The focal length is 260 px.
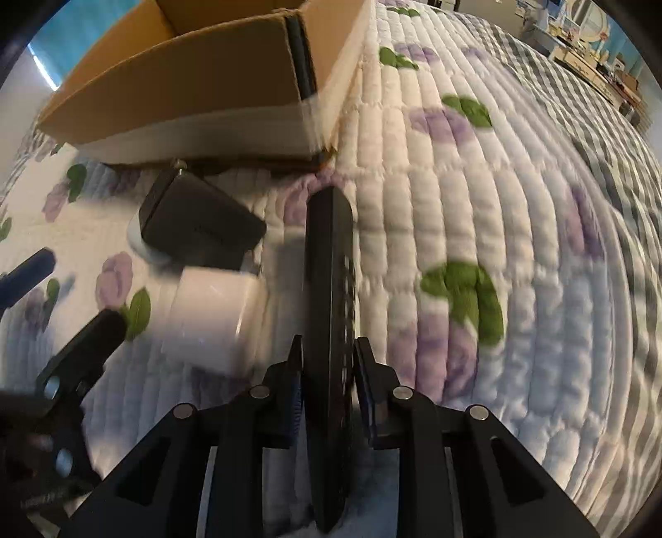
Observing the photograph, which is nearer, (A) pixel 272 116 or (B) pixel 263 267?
(A) pixel 272 116

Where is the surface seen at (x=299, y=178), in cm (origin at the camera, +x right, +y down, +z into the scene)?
(-1.9, -6.2, 14.9)

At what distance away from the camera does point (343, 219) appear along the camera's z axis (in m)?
0.099

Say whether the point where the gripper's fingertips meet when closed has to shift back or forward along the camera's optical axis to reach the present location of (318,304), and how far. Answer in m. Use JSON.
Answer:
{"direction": "back", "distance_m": 0.041}

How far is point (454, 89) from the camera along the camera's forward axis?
0.145 metres

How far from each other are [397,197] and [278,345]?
0.096 metres

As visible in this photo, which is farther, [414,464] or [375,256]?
[375,256]

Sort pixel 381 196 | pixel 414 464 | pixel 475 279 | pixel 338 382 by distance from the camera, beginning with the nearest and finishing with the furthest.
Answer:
pixel 414 464
pixel 338 382
pixel 475 279
pixel 381 196

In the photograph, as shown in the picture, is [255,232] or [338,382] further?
[255,232]

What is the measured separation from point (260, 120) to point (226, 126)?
0.019m

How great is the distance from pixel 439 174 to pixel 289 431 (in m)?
0.131

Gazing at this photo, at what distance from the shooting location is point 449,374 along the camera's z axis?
103mm

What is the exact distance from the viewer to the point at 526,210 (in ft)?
0.313

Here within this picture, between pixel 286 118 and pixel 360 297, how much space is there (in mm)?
89

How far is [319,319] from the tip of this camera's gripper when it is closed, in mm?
48

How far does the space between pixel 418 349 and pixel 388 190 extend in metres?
0.079

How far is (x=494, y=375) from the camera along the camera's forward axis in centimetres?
9.1

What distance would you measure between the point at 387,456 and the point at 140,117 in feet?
0.694

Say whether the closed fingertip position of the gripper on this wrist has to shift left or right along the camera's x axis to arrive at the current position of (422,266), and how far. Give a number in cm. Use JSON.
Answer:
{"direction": "right", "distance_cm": 4.2}

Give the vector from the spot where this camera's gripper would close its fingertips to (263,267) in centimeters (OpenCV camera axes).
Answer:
(-3.8, -4.2, 1.0)

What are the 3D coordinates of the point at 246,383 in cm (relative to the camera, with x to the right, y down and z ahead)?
(-4.4, 5.5, 12.0)

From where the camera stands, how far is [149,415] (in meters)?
0.113

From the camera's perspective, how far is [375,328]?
117 mm

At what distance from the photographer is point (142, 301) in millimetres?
137

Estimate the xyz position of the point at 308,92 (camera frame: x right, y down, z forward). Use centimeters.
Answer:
(-0.9, -7.2, 8.0)

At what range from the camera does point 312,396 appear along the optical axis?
0.083 metres

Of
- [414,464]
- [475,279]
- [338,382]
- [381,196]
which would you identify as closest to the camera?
[414,464]
